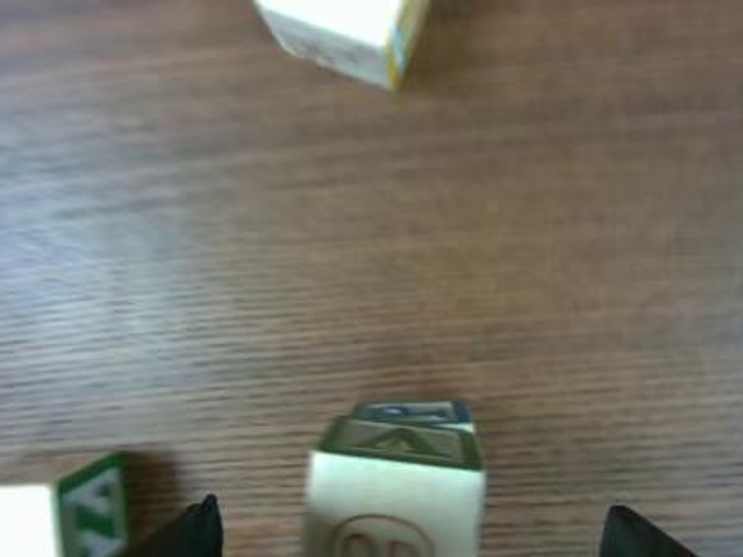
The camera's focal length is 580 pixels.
Input: Would shifting the gripper slightly leftward, as seen by the camera, bring it nearer to the lettered cube @ <24, 529>?
Output: Yes.
Input: When the wrist drifts left in the image from above the cream cube @ <398, 480>, is it going away from or toward the lettered cube @ <24, 529>?
Output: Toward.
